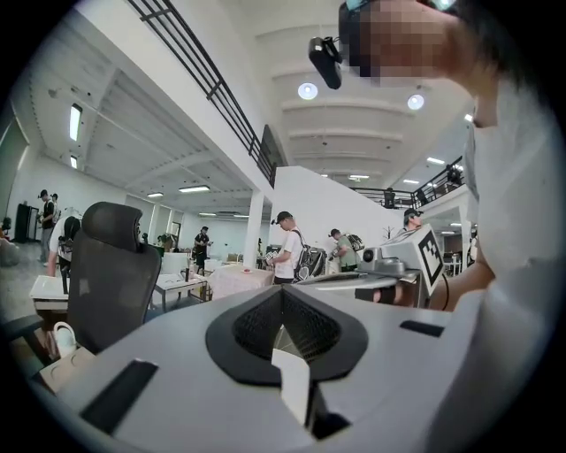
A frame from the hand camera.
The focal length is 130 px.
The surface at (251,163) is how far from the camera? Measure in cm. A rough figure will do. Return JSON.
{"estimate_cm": 262}

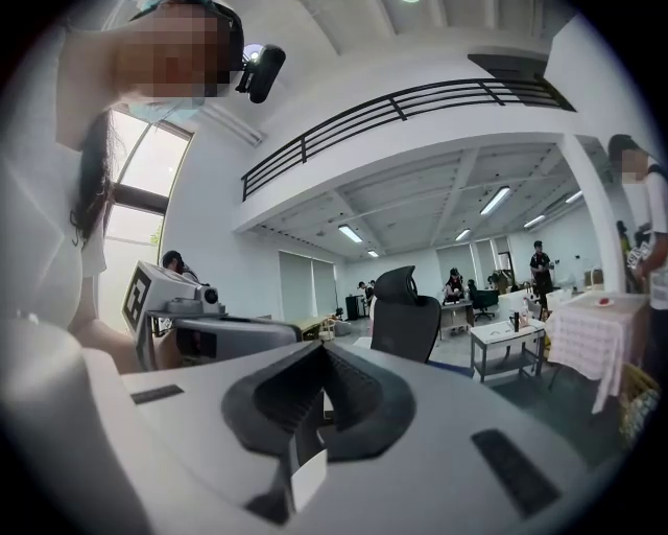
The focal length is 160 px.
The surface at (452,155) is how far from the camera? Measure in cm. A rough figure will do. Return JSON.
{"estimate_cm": 149}

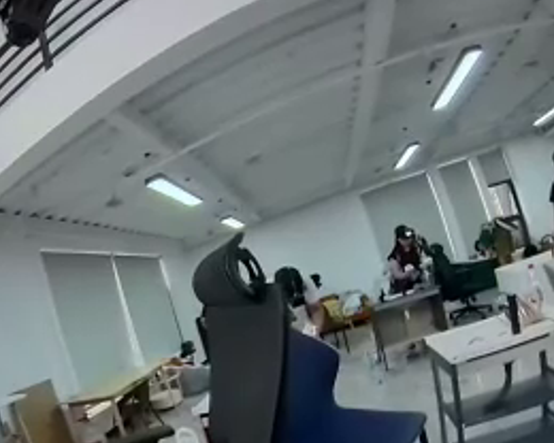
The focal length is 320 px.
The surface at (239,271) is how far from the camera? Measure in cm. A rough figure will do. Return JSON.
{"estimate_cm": 70}

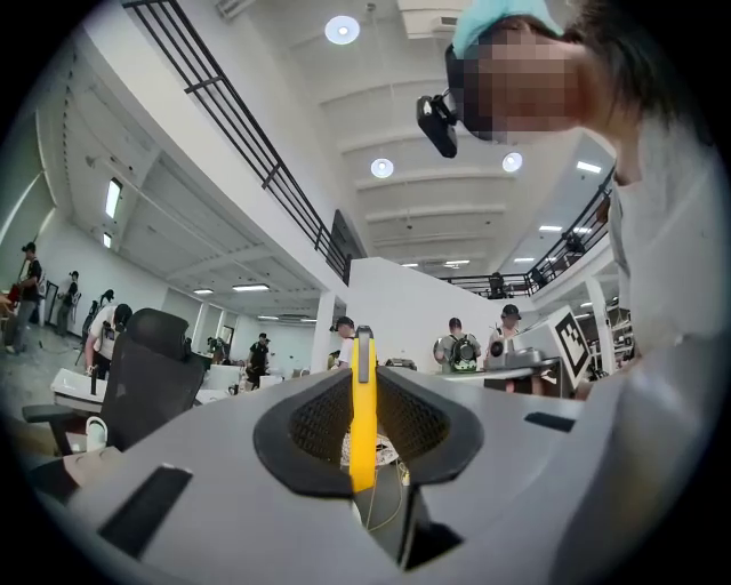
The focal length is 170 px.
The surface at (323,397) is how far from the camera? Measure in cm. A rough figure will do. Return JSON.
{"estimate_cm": 8}

